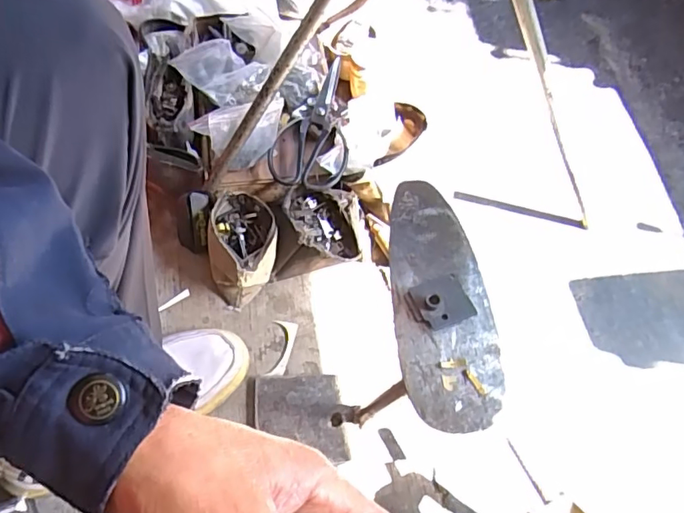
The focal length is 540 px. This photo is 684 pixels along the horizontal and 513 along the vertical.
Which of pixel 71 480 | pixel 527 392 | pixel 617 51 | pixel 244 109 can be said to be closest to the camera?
pixel 71 480

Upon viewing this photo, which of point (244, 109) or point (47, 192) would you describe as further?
point (244, 109)

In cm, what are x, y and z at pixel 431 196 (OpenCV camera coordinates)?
(5.5, -3.7, 33.2)

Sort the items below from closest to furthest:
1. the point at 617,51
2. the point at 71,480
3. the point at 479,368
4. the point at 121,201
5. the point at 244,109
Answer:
the point at 71,480 < the point at 479,368 < the point at 121,201 < the point at 244,109 < the point at 617,51

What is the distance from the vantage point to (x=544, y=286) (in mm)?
653

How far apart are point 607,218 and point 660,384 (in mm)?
211

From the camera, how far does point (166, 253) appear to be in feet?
2.13

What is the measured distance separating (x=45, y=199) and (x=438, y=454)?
488 mm

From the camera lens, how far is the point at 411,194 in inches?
12.91

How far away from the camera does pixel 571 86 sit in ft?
2.55

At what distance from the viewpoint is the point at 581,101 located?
0.77 metres

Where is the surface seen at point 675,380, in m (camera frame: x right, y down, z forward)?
(0.379, 0.142, 0.609)

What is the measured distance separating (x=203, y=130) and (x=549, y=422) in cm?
48.9

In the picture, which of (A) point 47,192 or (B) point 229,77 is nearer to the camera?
(A) point 47,192

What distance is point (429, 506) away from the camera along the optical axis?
561mm

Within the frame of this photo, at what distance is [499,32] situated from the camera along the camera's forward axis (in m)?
0.82

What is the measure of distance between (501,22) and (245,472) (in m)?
0.81

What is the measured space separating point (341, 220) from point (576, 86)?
42.3 cm

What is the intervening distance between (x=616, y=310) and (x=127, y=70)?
58.7cm

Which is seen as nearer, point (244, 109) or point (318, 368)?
point (244, 109)

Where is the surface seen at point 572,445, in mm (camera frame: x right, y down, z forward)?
(249, 205, 580)

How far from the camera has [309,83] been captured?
658mm

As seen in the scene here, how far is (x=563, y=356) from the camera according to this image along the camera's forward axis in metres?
0.62
